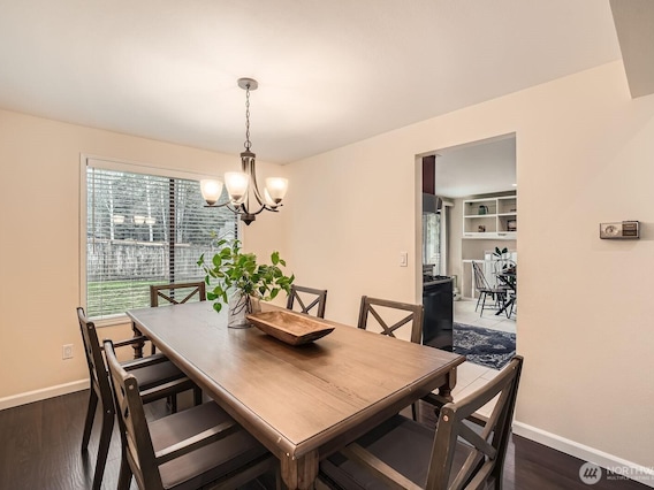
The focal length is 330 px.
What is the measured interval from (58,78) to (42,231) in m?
1.31

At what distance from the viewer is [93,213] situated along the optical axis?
118 inches

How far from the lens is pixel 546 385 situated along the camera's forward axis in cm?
218

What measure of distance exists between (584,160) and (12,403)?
4.40 m

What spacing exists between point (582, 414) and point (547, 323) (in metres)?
0.54

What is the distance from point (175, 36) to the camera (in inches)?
65.5

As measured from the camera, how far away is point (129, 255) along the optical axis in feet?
10.6

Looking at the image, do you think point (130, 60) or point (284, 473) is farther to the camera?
point (130, 60)

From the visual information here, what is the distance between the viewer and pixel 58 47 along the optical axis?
5.76ft

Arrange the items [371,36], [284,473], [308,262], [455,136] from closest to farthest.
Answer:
[284,473] → [371,36] → [455,136] → [308,262]

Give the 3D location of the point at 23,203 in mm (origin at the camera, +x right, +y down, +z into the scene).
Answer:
(-2443, -338, 2621)

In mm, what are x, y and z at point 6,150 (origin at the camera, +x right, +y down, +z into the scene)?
(-2514, -744, 2549)

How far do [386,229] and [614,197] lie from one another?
1.62 metres

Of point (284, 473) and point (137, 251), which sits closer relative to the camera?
point (284, 473)

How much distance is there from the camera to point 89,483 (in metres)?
1.75

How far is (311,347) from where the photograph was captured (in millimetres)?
1681

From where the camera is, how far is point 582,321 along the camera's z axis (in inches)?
80.7

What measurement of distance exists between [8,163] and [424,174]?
149 inches

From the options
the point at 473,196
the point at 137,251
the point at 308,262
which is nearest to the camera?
the point at 137,251

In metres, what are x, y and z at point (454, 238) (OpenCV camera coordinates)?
(3.09, -0.15, 8.22)

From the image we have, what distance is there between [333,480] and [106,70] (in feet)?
8.07

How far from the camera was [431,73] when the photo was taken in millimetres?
2072

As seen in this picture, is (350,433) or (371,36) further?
(371,36)
